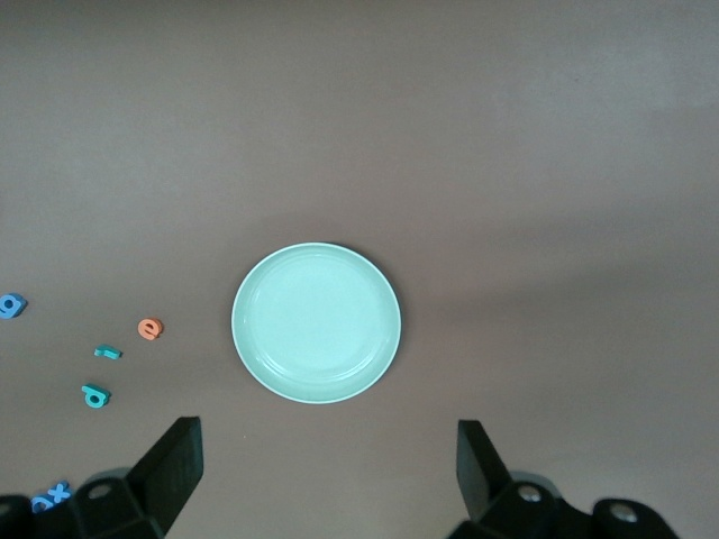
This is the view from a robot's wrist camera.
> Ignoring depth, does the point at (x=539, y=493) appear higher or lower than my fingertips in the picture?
lower
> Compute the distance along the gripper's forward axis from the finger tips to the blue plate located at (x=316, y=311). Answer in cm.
36.3 cm
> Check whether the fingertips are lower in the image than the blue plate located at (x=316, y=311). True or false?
true
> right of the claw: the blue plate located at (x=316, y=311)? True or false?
false
